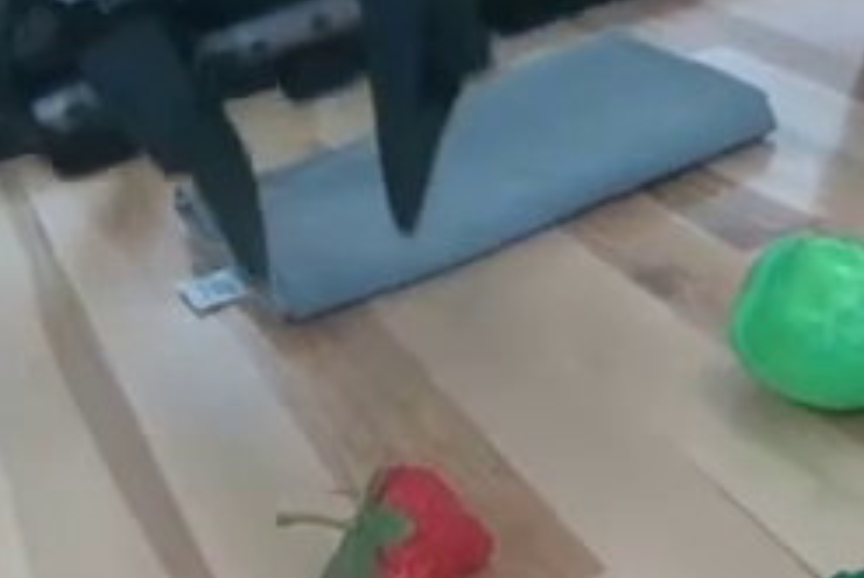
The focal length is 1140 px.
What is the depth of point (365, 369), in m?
0.38
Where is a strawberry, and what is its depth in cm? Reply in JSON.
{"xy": [418, 537], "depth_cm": 27.6}
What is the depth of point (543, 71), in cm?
52.3
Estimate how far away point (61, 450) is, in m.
0.36
